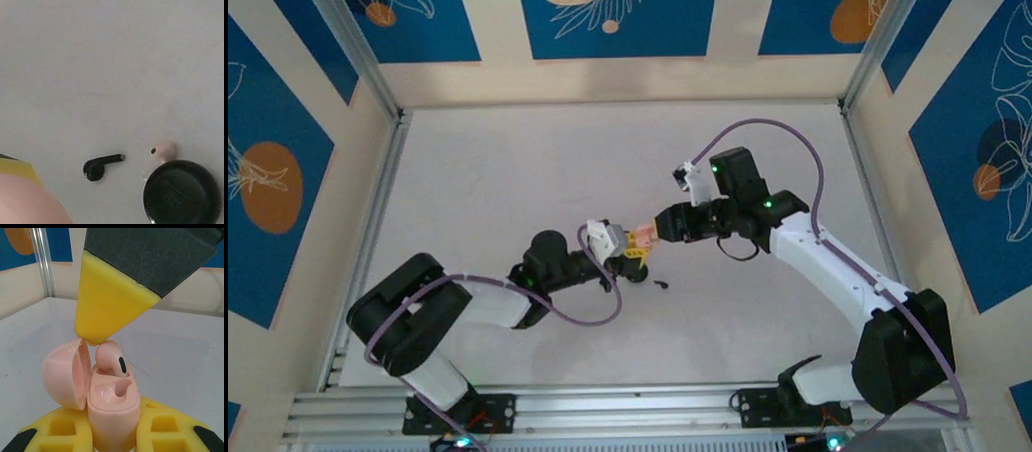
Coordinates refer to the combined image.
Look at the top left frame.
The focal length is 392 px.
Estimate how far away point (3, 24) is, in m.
0.39
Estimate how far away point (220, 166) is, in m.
0.25
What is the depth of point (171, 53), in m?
0.28
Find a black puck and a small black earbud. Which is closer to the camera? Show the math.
Black puck: at (183, 200), depth ≈ 23.8 cm
Small black earbud: at (93, 169), depth ≈ 29.1 cm
Comparison: 23.8 < 29.1
Answer: black puck
